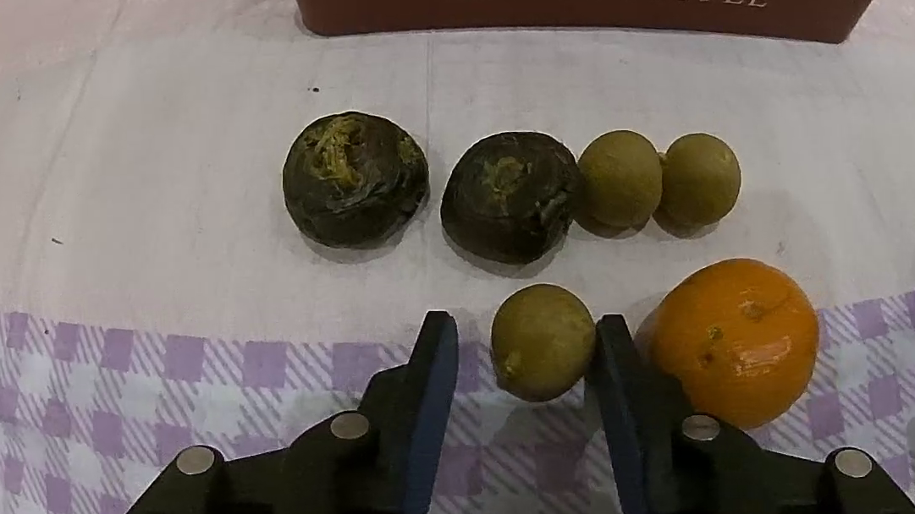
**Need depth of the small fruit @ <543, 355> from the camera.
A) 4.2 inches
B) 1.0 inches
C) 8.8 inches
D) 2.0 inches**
A

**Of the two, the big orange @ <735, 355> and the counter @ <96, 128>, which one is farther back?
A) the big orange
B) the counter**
B

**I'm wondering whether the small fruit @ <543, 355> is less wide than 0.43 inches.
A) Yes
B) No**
B

